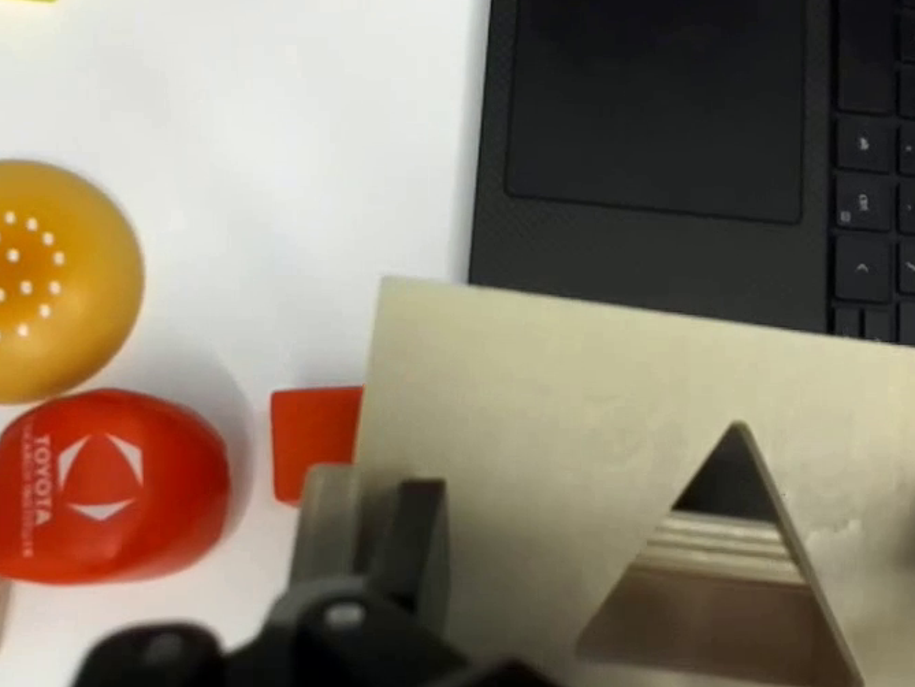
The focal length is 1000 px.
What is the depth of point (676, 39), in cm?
31.4
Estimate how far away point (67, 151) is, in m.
0.297
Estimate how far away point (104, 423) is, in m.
0.241
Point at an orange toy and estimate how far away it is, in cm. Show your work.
Position in the image: (7, 260)
Endpoints: (8, 162), (8, 403)
Size in pixels = 403 − 162 = 241 px
Real size ≈ 6.7 cm
Distance from the camera = focal length × real size ÷ size in pixels = 1000 × 6.7 ÷ 241 = 27.8 cm
